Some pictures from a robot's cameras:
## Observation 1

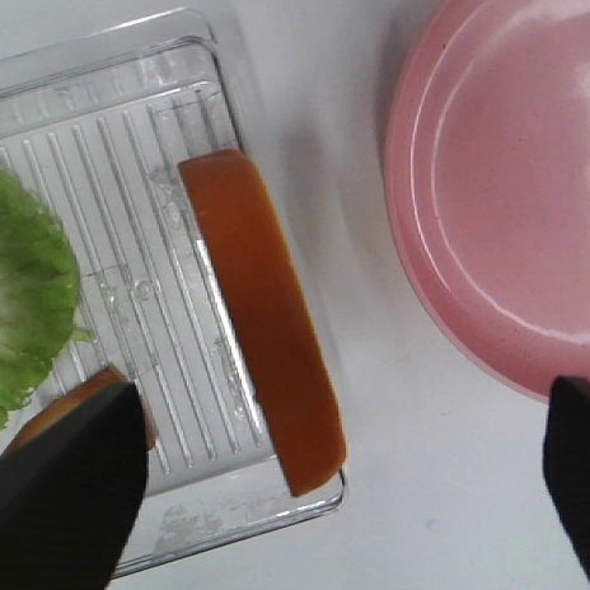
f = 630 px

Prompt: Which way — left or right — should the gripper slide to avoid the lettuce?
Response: right

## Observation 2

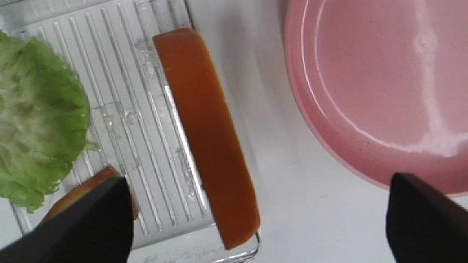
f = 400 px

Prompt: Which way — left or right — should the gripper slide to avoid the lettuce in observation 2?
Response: right

